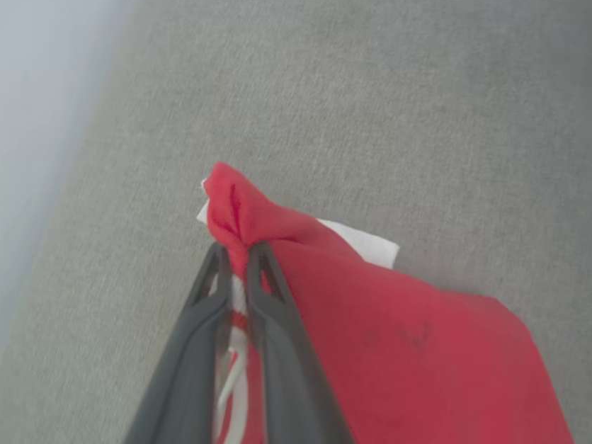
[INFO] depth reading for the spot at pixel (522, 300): 9.0 in.
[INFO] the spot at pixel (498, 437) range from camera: 7.8 in.
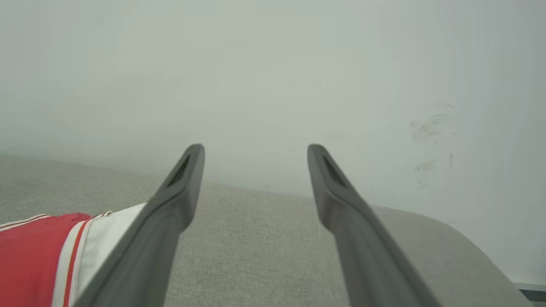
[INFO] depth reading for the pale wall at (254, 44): 20.6 in.
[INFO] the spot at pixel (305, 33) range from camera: 20.3 in.
